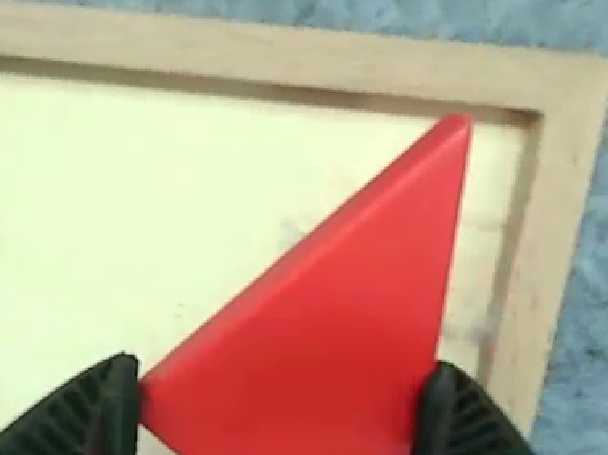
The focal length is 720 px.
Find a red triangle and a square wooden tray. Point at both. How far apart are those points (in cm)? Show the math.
Red triangle: at (341, 306), depth ≈ 11.3 cm
Square wooden tray: at (246, 37), depth ≈ 12.1 cm
Offset across the image ≈ 4.6 cm
Depth offset = 12.1 - 11.3 = 0.8 cm
Total distance = sqrt(offset across the image^2 + depth offset^2) = sqrt(4.6^2 + 0.8^2) = 4.7 cm
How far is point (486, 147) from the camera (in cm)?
12.6
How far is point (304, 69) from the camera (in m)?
0.121
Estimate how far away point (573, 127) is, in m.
0.117
